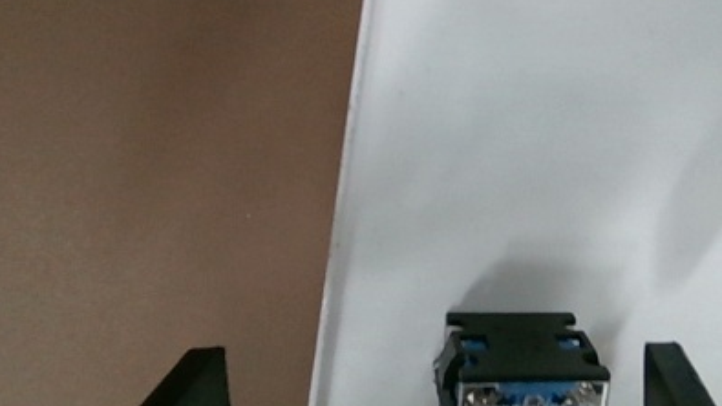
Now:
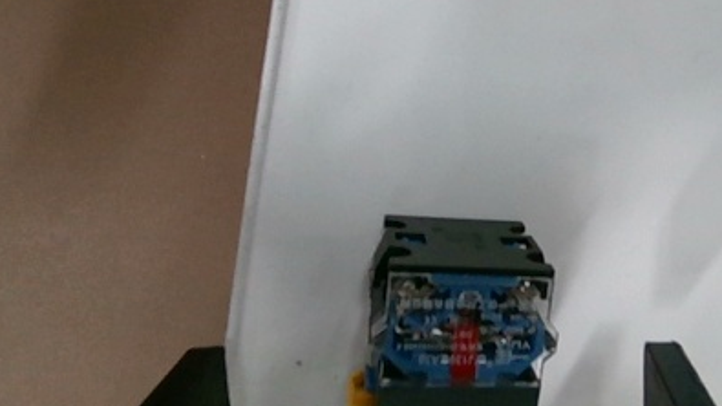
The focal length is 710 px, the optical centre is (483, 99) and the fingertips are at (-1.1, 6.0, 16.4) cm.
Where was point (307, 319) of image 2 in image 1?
[376, 404]
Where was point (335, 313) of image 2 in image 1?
[402, 399]
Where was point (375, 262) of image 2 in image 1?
[443, 364]
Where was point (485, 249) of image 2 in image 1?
[543, 350]
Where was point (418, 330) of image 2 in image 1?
out of view
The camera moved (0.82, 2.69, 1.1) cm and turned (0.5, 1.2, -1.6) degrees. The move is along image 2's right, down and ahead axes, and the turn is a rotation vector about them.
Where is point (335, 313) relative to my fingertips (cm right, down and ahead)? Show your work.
Match in image 1: (402, 399)
Lens distortion: small
With the camera's turn undone = (402, 399) rotated by (-0.5, -1.2, 1.6) degrees = (378, 405)
Shift in y = 405 - 313 = 92 px
Pixels from centre = 405 - 99 = 306 px
Depth = (focal length * move down - pixels from centre * move ahead) / shift = (710 * 2.69 - 306 * 1.1) / 92 = (1909.9 - 336.6) / 92 = 1573.3 / 92 = 17.1 cm
Right of the camera = (x - centre x) * depth / focal length = (335 - 483) * 17.1 / 710 = -3.6 cm
Down from the camera = (y - centre y) * depth / focal length = (313 - 99) * 17.1 / 710 = 5.2 cm
Offset = (right, down, depth) - fingertips = (-3.6, 5.2, 17.1) - (-1.1, 6.0, 16.4) = (-2.5, -0.8, 0.7) cm
Between the fingers? maybe
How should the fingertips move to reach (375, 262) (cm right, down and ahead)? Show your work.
Match in image 1: (443, 364)
Lens distortion: small
With the camera's turn undone = (443, 364) rotated by (-0.5, -1.2, 1.6) degrees = (420, 370)
Shift in y = 370 - 262 = 108 px
Pixels from centre = 370 - 99 = 271 px
Depth = (focal length * move down - pixels from centre * move ahead) / shift = (710 * 2.69 - 271 * 1.1) / 108 = (1909.9 - 298.1) / 108 = 1611.8 / 108 = 14.9 cm
Right of the camera = (x - centre x) * depth / focal length = (375 - 483) * 14.9 / 710 = -2.3 cm
Down from the camera = (y - centre y) * depth / focal length = (262 - 99) * 14.9 / 710 = 3.4 cm
Offset = (right, down, depth) - fingertips = (-2.3, 3.4, 14.9) - (-1.1, 6.0, 16.4) = (-1.2, -2.6, -1.5) cm
Between the fingers? no
